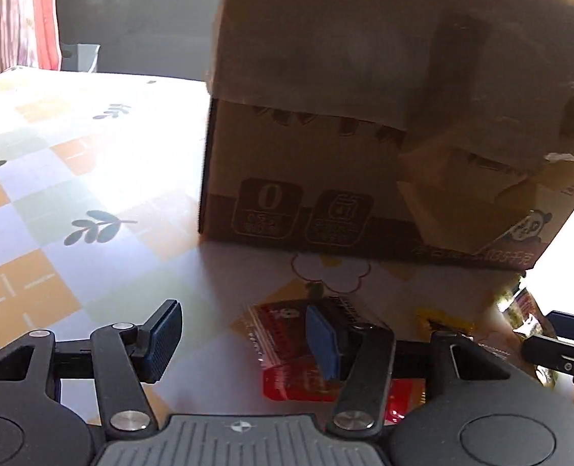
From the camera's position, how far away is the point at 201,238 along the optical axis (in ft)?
0.784

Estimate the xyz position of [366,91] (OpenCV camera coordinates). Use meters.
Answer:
(0.040, -0.069, 0.175)

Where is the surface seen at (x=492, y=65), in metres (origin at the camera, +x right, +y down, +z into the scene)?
(0.111, -0.085, 0.165)

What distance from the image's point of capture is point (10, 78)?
1.190 ft

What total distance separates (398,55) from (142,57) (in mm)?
1390

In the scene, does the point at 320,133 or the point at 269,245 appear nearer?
the point at 320,133

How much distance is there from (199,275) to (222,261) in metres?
0.019

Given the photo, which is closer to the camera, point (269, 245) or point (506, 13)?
point (506, 13)

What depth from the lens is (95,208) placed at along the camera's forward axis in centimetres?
23.4

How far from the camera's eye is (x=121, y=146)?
29.5 centimetres

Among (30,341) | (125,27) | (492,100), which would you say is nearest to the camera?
(30,341)

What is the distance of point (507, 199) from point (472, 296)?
0.087 m

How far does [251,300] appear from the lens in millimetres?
213

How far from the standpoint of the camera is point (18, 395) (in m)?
0.056

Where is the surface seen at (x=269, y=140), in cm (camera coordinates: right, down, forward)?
(-0.8, -4.7, 19.2)

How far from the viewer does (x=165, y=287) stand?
0.670 feet

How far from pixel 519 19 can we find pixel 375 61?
0.282 ft

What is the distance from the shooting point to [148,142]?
30.7cm

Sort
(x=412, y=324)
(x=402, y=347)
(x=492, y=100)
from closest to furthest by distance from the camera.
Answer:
(x=402, y=347), (x=492, y=100), (x=412, y=324)

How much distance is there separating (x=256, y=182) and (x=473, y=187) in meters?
0.130

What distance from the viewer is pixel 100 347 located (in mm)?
86

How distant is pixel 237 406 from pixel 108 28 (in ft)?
4.697

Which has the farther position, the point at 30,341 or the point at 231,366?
the point at 231,366
